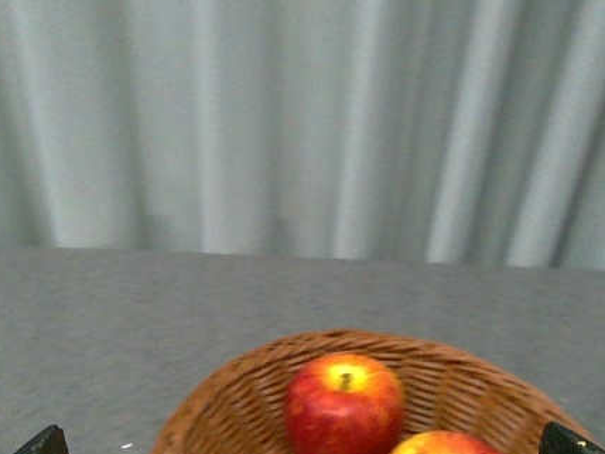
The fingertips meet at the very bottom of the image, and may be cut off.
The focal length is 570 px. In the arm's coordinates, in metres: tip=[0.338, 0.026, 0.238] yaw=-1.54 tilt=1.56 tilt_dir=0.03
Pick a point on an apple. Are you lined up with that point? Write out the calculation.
Apple: pixel (345, 398)
Spot straight below the gripper: below the picture
Error right in the picture ≈ 0.048 m
Error up in the picture ≈ 0.165 m
Picture right, in the arm's axes = (cos(yaw), sin(yaw)) = (cos(-1.54), sin(-1.54)) = (0.031, -1.000)
Picture up, in the arm's axes = (-sin(yaw), cos(yaw)) = (1.000, 0.031)
Move = error right × picture right + error up × picture up = 0.048 × (0.031, -1.000) + 0.165 × (1.000, 0.031) = (0.166, -0.043) m
Goal = tip + move = (0.338, 0.026) + (0.166, -0.043) = (0.504, -0.017) m
Distance to move = √(0.166² + (-0.043)²) = 0.171 m
Lined up (within 0.02 m)? 0.171 ≥ 0.02, so no
